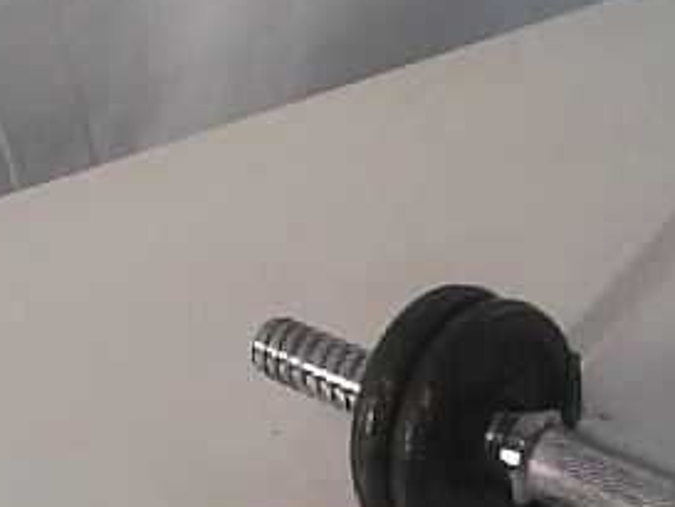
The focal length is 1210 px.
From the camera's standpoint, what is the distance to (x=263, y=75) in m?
0.75

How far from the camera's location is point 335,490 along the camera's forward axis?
466 mm

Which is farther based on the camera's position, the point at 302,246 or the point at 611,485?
the point at 302,246

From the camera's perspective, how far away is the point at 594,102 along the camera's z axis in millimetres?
714

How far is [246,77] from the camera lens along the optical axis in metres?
0.75

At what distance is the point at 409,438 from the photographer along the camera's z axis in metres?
0.38

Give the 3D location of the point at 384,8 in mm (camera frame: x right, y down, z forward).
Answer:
(29, -154, 772)

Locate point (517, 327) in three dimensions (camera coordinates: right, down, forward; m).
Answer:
(0.061, 0.025, 0.413)

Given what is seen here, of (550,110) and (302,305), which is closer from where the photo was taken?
(302,305)

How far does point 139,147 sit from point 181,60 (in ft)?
0.19

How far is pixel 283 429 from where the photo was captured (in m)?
0.50

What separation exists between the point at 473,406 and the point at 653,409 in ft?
0.39

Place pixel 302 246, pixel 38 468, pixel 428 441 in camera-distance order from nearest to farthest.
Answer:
pixel 428 441
pixel 38 468
pixel 302 246

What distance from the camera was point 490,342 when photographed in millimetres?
404

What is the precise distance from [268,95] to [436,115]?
0.11 meters

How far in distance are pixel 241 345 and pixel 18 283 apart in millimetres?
140

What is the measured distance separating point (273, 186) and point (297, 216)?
3.7 cm

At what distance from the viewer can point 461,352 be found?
39.4 centimetres

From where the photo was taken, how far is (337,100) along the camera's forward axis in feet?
2.48

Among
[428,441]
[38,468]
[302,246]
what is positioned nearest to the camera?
[428,441]

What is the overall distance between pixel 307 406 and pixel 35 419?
119mm

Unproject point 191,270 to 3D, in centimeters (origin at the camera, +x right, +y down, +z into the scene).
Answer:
(-7.4, 0.9, 61.0)

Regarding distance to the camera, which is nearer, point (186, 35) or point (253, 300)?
point (253, 300)
